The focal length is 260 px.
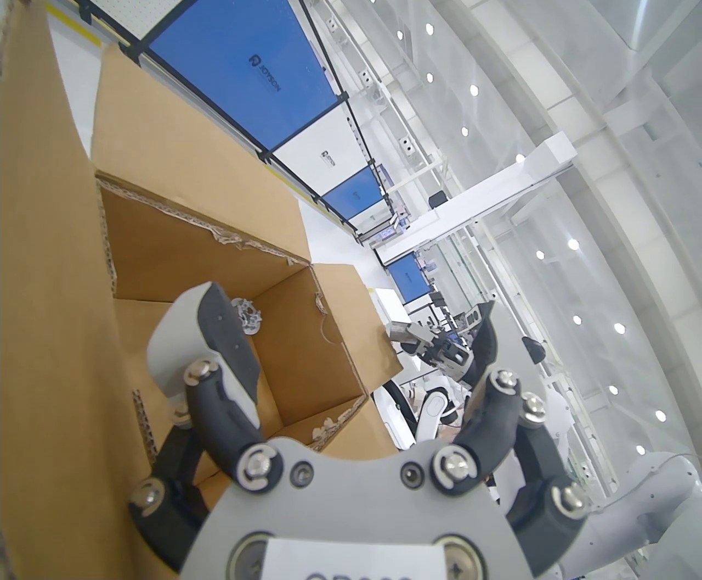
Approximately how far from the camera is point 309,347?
16.39 inches

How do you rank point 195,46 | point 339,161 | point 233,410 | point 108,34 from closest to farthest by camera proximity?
1. point 233,410
2. point 108,34
3. point 195,46
4. point 339,161

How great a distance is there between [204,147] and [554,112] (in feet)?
19.580

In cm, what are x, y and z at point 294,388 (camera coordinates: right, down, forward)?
(-10.1, 15.7, 41.7)

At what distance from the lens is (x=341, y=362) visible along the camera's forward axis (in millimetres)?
400

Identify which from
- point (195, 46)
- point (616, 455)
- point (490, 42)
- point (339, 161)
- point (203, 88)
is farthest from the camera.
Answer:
point (616, 455)

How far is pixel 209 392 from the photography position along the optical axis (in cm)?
7.4

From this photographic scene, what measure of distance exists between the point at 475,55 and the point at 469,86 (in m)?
0.539

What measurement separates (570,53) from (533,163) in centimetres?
179.7

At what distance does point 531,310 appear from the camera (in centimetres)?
640.0

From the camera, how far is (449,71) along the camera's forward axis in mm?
5450

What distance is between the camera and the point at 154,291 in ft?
0.981

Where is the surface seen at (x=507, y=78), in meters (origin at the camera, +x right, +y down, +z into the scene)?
(2.740, -3.895, 4.537)

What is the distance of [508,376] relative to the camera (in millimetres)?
79

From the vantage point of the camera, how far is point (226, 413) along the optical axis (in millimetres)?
72

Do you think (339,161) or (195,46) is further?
(339,161)

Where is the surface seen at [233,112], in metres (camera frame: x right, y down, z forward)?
(-1.176, -1.685, 2.398)

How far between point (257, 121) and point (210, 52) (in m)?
0.777

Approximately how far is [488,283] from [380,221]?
3280 mm

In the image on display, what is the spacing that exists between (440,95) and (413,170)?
5.918ft

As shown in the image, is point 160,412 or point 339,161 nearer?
point 160,412

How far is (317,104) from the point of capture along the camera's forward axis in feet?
8.872
